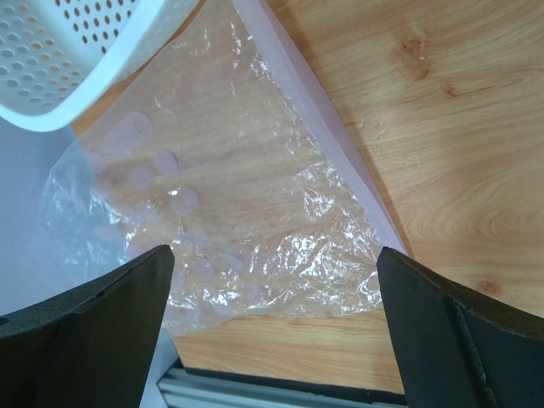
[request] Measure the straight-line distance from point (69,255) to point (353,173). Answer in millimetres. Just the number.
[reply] 321
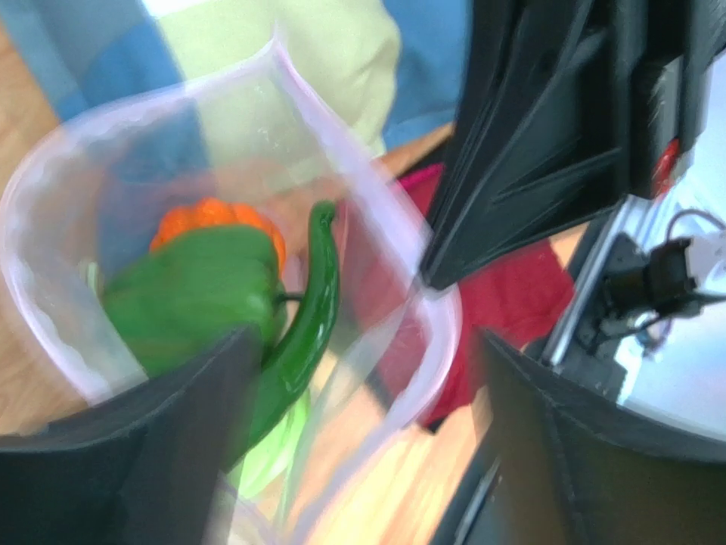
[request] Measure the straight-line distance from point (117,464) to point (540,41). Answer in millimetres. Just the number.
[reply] 156
